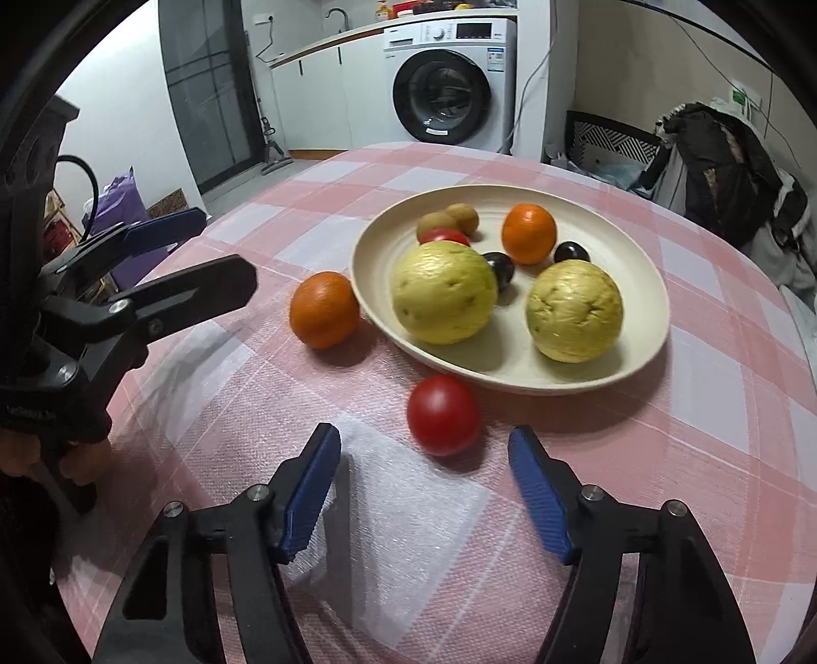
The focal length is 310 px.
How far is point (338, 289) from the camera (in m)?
0.149
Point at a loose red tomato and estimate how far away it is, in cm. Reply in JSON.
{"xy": [443, 415], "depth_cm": 11.3}
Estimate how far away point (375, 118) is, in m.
1.411
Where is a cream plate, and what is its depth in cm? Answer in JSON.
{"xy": [649, 276], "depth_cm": 16.0}
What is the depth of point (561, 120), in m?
1.064
